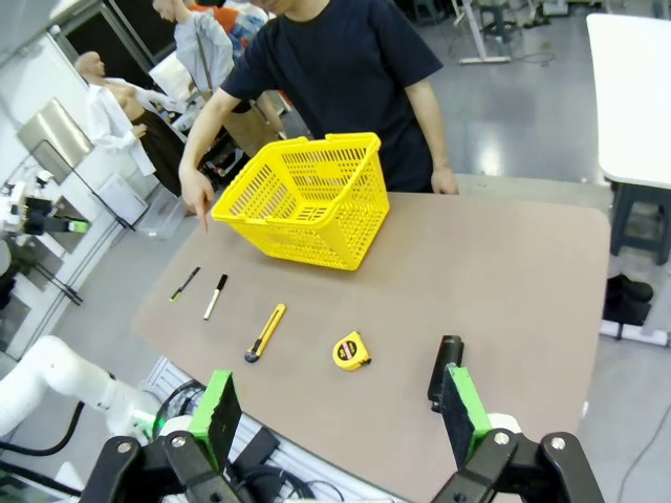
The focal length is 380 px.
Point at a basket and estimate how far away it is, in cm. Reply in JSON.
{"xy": [308, 201], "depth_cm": 100.1}
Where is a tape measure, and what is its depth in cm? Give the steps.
Location: (350, 353)
Edge pixels: (335, 360), (364, 345)
Apparent size = sqrt((364 - 335)^2 + (360 - 345)^2) = 33 px
Physical size ≈ 5.8 cm
Distance = focal length * physical size / apparent size = 380 * 5.8 / 33 = 66.8 cm
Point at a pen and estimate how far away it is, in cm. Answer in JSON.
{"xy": [222, 282], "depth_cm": 97.8}
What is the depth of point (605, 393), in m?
1.103
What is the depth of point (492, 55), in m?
2.962
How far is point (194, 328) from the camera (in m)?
0.915
